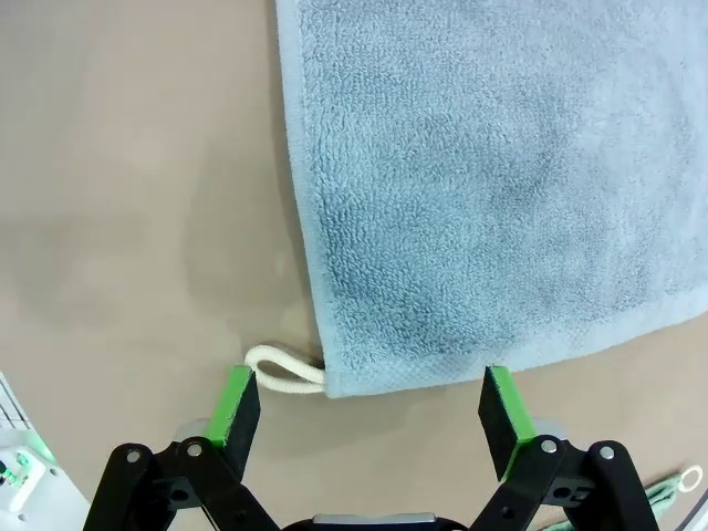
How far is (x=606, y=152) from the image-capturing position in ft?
0.422

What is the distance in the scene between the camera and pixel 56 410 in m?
0.151

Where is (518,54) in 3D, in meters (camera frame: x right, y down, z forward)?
(0.054, -0.072, 0.114)

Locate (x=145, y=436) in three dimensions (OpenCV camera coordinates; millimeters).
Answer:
(-99, 78, 160)

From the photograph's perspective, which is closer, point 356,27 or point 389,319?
point 356,27

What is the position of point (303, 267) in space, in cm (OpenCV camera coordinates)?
(-1.8, -0.1, 13.6)

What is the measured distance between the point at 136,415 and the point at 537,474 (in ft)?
0.527

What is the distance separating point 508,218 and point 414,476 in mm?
133

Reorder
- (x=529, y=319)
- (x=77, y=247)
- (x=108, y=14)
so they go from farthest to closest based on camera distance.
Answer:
(x=529, y=319)
(x=77, y=247)
(x=108, y=14)

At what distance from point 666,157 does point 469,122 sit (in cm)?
9.6

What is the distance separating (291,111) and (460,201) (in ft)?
0.205

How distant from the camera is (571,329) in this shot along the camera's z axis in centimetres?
15.6

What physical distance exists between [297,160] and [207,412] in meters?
0.110

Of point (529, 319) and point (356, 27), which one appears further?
point (529, 319)

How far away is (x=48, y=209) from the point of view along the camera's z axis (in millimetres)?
117

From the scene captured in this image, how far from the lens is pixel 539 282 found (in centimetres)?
14.6

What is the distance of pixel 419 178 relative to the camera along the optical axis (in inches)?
5.00

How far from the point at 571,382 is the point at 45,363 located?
247mm

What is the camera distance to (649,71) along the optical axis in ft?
0.382

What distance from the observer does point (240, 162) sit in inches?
4.75

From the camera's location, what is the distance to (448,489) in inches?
7.50

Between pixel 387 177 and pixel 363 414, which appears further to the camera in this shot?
pixel 363 414

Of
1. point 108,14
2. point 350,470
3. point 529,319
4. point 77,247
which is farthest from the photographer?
point 350,470
